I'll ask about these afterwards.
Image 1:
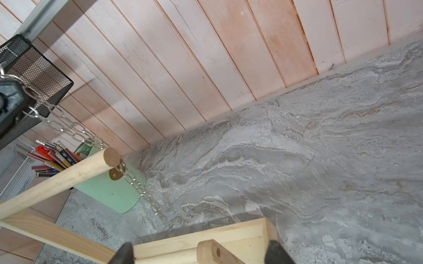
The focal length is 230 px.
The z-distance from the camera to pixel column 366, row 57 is 16.3 inches.
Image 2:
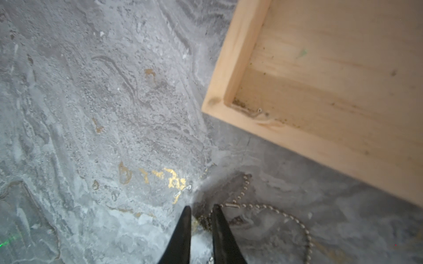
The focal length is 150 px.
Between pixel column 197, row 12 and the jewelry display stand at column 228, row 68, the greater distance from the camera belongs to pixel column 197, row 12.
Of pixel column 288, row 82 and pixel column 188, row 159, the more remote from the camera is pixel column 188, row 159.
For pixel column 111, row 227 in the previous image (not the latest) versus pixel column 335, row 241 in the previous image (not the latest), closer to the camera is pixel column 335, row 241 in the previous image (not the latest).
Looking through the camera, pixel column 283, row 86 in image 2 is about 3.1 inches away.
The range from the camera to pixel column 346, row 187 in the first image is 12.4 inches.
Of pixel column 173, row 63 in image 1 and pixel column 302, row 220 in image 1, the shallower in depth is pixel column 302, row 220 in image 1.
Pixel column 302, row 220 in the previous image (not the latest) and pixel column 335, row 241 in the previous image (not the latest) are 1.7 inches apart.
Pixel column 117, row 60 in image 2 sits 4.5 inches from the camera.
